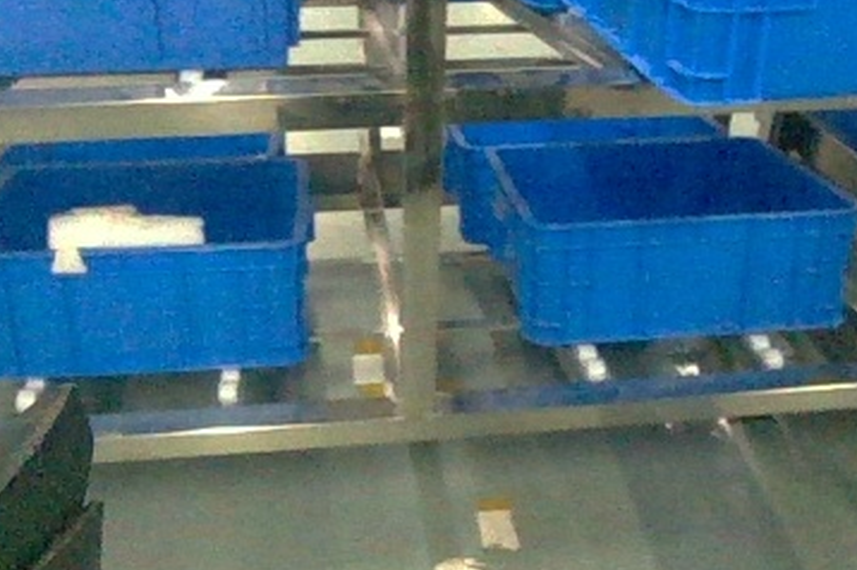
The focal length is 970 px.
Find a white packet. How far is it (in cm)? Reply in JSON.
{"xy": [128, 231], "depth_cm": 112.4}
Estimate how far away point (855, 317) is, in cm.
137.8
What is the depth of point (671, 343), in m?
1.364
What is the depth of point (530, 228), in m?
1.185
